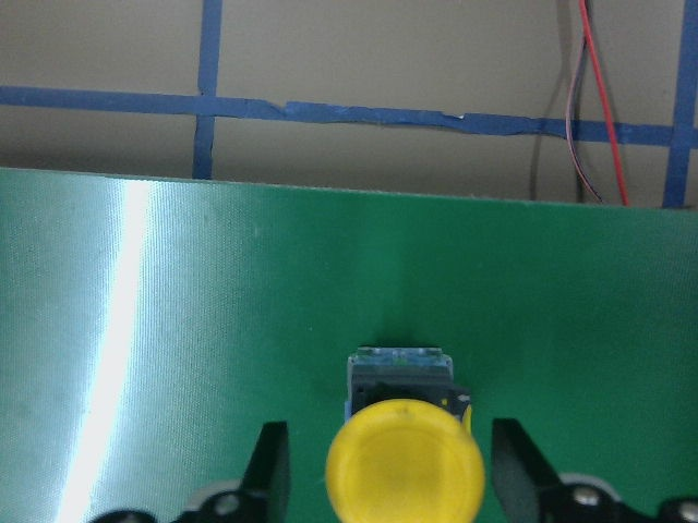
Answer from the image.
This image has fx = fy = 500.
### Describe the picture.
A round yellow object sits between dark gripper fingers over a shiny green surface, with blue tape lines and thin wires on a beige surface beyond it.

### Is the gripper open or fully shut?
The gripper is open, with its fingers apart.

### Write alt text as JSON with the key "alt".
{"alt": "Wrist camera view of a round yellow object between gripper fingers above a green surface"}

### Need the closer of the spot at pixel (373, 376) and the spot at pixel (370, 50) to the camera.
The spot at pixel (373, 376) is nearer the lens.

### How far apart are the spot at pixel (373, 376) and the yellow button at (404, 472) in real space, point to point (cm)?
Straight line: 3.6 centimeters.

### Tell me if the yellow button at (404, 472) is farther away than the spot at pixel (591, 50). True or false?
False

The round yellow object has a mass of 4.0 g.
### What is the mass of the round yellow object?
4.0 g

